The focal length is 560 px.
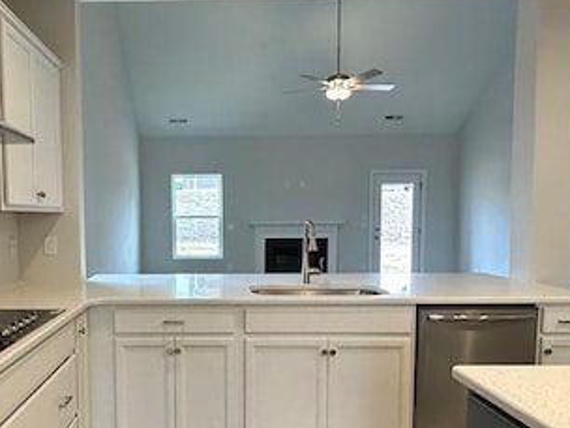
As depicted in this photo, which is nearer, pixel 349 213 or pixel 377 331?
pixel 377 331

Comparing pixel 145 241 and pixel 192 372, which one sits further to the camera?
pixel 145 241

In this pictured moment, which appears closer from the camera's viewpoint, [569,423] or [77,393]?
[569,423]

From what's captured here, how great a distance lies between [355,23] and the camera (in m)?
7.22

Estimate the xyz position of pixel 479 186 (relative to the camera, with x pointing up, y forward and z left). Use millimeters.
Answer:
(374, 9101, -2836)

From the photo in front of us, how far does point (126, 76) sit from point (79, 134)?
4654 mm

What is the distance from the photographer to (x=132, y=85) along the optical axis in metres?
7.86

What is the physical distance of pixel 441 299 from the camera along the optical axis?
2962 mm

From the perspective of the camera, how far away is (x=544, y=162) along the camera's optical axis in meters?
3.60

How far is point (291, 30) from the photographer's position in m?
7.26

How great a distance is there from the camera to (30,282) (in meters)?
3.16

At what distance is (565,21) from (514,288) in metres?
1.58

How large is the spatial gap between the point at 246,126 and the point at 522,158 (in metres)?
5.96

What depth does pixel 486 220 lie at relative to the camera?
8.84 meters

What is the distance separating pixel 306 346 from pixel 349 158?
707 centimetres

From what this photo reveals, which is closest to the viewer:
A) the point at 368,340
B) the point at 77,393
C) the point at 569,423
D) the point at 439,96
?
the point at 569,423

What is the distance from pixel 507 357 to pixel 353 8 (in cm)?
506

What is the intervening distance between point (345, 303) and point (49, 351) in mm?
1490

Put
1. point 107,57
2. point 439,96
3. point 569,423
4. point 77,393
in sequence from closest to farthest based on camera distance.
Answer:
point 569,423 → point 77,393 → point 107,57 → point 439,96

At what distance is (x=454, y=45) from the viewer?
7.94 meters

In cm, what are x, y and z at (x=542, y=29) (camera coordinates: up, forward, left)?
(105, 361, -144)

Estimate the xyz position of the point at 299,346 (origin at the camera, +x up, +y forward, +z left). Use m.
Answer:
(-0.68, 2.88, -0.06)

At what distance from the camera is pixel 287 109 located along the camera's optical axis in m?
8.83
